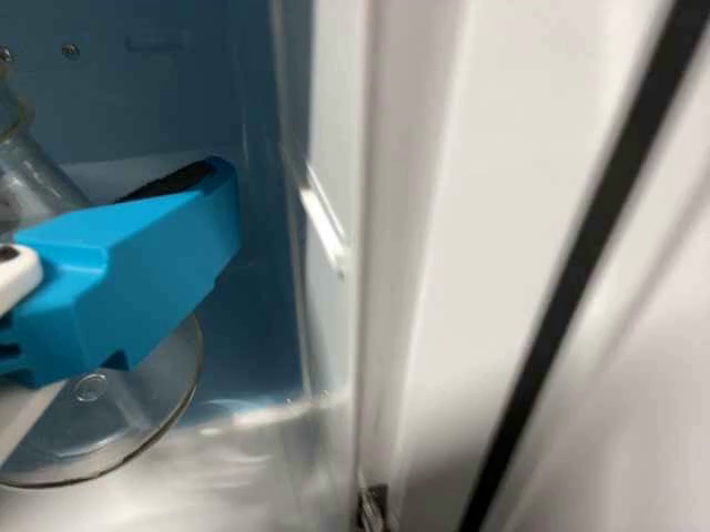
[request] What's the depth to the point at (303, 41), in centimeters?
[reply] 12.1cm
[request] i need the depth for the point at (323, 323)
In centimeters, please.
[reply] 17.3cm
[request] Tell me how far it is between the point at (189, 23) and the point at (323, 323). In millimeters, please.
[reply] 175mm
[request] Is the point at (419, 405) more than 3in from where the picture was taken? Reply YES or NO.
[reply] YES
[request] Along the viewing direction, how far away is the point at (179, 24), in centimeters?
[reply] 24.4cm
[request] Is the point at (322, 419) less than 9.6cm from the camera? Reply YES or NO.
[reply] NO
